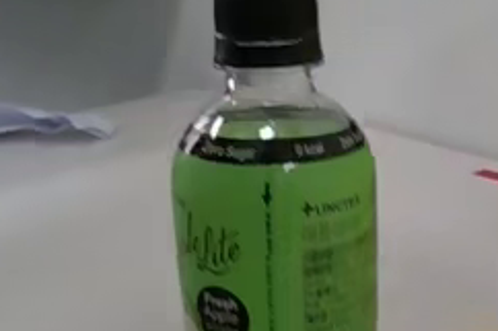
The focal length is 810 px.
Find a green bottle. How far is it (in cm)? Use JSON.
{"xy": [274, 210], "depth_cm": 22.1}
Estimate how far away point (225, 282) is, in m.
0.231
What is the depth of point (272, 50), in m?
0.220
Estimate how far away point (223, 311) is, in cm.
23.5
